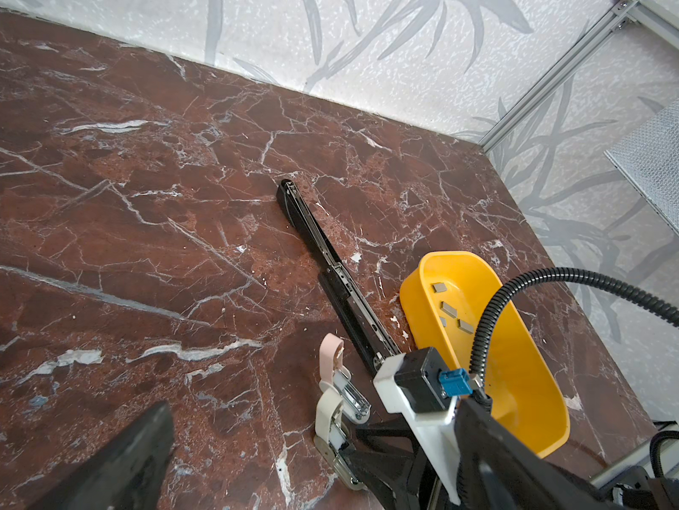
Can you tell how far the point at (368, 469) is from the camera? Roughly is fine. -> The point at (368, 469) lies at roughly 25 centimeters from the camera.
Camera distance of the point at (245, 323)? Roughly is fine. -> The point at (245, 323) lies at roughly 31 centimeters from the camera.
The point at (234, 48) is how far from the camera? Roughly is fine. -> The range from the camera to the point at (234, 48) is 52 centimeters.
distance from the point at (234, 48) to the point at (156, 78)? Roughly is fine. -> The point at (234, 48) and the point at (156, 78) sit about 17 centimeters from each other.
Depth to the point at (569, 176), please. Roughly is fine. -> The distance from the camera to the point at (569, 176) comes out to 77 centimeters.
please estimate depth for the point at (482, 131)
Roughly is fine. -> Measured from the camera, the point at (482, 131) is 91 centimeters away.
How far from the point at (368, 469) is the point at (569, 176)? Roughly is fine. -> Measured in 3D, the distance from the point at (569, 176) to the point at (368, 469) is 84 centimeters.
